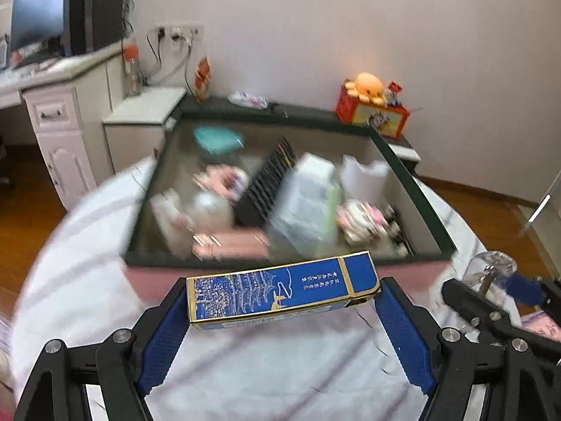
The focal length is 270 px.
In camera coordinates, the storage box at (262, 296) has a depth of 10 centimetres.
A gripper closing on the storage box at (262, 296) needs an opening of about 2 centimetres.
